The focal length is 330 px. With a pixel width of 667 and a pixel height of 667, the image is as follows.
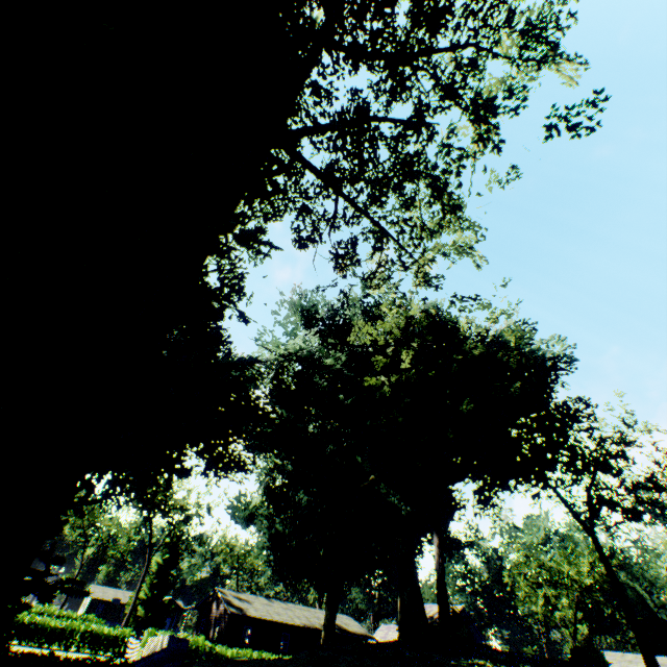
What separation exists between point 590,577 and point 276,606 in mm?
51531

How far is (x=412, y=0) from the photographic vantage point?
6422mm

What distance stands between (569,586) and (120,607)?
8974cm

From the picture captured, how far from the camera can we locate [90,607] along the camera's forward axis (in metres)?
71.1

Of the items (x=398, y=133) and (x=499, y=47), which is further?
(x=499, y=47)

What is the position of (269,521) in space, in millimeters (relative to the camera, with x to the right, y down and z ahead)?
(-7189, 21099, 37406)

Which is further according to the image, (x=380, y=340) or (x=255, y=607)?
(x=255, y=607)

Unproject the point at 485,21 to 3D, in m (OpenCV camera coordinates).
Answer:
(3.61, -7.43, 7.93)

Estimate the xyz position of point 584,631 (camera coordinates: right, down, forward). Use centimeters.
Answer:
(5040, 5983, 6706)

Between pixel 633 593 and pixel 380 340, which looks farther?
pixel 633 593

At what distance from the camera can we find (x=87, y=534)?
66.4 meters

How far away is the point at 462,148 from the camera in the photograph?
7383 mm

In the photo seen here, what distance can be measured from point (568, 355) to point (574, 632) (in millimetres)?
53009

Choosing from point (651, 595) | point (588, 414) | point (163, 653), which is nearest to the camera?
point (163, 653)

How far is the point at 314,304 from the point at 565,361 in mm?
22703

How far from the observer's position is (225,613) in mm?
38125

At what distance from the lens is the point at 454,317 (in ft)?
85.1

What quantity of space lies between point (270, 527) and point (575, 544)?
78.1m

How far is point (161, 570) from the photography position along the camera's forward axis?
54094 millimetres

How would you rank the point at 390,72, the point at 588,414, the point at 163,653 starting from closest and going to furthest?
the point at 390,72, the point at 163,653, the point at 588,414

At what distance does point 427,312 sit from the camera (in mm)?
33344

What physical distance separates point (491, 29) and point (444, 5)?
1.40 meters

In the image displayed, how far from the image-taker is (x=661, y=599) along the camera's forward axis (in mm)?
64812
